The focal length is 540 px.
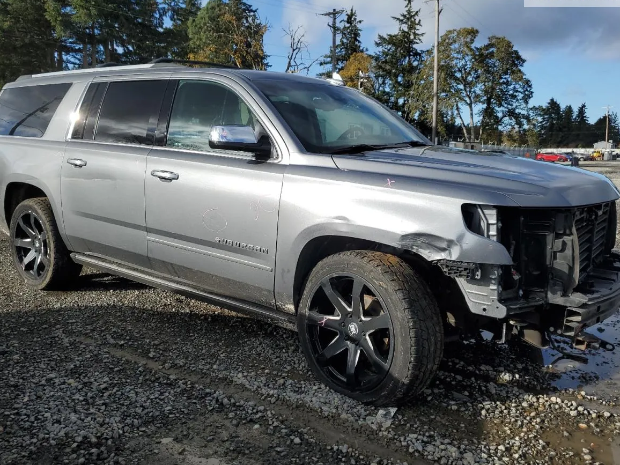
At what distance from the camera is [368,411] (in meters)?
2.93

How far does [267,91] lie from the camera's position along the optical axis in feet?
12.0

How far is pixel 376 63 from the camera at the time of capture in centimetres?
5420

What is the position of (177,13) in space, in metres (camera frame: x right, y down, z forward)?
(-10.81, -17.81, 43.73)

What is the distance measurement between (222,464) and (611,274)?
2.55 meters

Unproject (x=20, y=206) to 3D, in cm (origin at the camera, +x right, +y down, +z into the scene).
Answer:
(-277, -25, 510)

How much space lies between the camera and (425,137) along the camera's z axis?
441 centimetres

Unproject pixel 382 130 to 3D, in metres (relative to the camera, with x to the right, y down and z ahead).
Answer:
(0.55, -0.77, 4.03)

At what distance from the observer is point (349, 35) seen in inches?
2509

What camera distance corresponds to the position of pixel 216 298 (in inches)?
146

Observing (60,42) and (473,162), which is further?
(60,42)

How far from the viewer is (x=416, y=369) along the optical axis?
108 inches

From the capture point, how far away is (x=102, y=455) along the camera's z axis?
245 centimetres

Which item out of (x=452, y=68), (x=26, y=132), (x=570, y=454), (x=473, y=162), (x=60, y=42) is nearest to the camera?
(x=570, y=454)

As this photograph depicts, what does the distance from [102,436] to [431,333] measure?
5.60ft

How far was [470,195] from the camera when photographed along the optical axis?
2.63 m

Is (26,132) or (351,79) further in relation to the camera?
(351,79)

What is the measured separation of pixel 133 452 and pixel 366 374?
1310mm

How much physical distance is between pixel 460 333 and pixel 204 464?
1568 mm

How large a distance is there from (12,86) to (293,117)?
141 inches

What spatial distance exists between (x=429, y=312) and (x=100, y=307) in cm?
307

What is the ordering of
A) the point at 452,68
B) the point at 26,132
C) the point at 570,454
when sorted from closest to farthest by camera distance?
the point at 570,454 → the point at 26,132 → the point at 452,68

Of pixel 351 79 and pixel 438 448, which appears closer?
pixel 438 448
